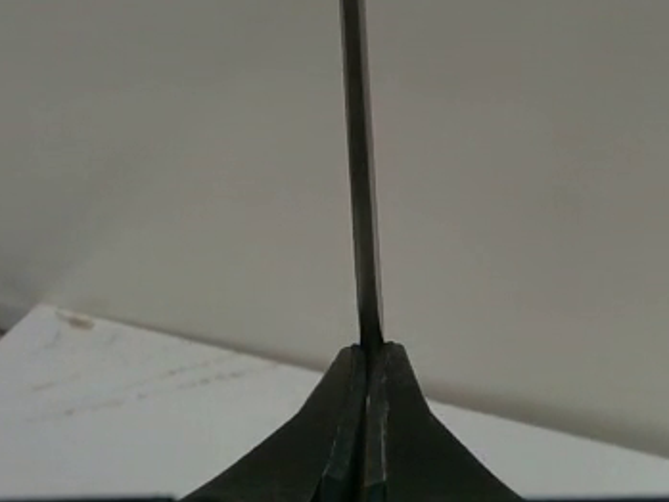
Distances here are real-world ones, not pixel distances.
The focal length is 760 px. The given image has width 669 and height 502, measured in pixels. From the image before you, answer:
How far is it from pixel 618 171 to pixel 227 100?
0.20 metres

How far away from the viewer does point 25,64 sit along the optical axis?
44.6 centimetres

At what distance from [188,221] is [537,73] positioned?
0.25m

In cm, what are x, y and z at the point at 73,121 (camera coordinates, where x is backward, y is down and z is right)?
(-46.2, -7.6, -15.3)

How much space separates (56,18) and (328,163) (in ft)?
0.53

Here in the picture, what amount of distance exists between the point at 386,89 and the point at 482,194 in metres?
0.07

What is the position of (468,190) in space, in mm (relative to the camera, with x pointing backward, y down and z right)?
(-356, -28, 64)

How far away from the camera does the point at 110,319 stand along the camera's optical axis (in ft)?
2.02

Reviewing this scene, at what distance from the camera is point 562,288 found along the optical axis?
1.211 feet

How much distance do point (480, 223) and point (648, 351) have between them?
0.360 ft

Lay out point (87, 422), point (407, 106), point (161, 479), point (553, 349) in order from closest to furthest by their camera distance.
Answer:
point (407, 106), point (553, 349), point (161, 479), point (87, 422)

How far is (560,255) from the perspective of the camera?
356 millimetres

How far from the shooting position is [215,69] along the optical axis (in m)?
0.38

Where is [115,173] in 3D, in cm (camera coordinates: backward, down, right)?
(-47.9, -4.7, -13.3)

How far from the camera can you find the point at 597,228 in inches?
13.20

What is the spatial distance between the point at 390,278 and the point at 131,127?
0.557 ft

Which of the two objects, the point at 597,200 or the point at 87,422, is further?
the point at 87,422

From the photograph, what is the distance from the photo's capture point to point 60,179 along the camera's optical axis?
51.2 centimetres

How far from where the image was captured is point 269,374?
525mm

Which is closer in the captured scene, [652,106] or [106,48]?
[652,106]

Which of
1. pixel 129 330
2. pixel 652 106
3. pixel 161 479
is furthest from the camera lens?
pixel 129 330

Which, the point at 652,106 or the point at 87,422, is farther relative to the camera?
the point at 87,422

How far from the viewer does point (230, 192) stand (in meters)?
0.44
